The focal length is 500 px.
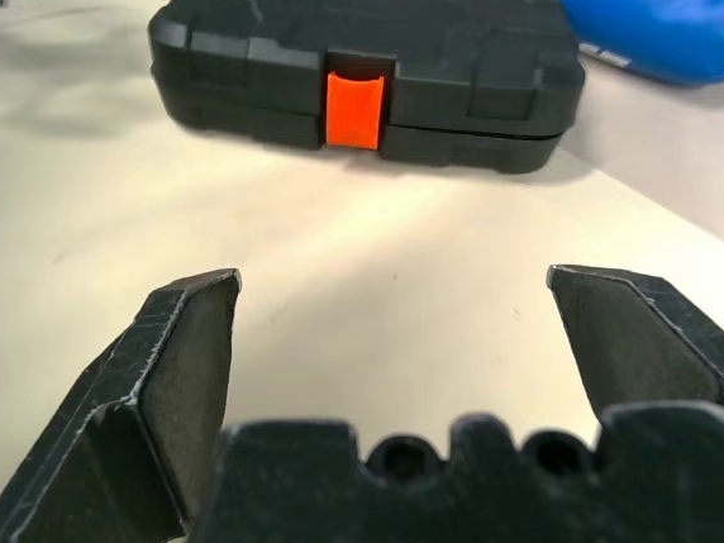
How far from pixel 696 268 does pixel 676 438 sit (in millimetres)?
206

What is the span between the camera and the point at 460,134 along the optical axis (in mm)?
234

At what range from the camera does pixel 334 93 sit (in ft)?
0.732

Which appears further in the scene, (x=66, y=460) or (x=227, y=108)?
(x=227, y=108)

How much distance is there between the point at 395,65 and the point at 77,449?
0.202 m

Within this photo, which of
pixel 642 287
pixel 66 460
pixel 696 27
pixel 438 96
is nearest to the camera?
pixel 66 460

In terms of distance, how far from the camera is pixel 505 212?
9.19 inches

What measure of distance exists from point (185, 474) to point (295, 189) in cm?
18.1

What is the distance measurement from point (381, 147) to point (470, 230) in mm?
60

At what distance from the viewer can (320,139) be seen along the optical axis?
0.248 m

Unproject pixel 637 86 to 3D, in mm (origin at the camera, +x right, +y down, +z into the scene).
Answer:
(175, -117, 314)

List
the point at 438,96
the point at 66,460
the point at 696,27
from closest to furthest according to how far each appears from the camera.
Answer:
1. the point at 66,460
2. the point at 438,96
3. the point at 696,27

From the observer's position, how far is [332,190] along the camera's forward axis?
9.30 inches

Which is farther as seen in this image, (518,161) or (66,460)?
(518,161)

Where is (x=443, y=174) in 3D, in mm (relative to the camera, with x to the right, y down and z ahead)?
(41, -48, 249)

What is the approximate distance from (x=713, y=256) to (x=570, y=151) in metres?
0.086

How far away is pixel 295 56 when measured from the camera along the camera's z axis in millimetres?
217

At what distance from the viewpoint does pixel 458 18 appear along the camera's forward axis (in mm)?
244

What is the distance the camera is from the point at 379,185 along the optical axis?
240mm

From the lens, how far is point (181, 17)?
22.8cm

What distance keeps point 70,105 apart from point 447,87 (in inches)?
7.86

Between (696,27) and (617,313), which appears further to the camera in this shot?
(696,27)

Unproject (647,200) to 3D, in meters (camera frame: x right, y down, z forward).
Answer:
(0.140, -0.035, 0.244)
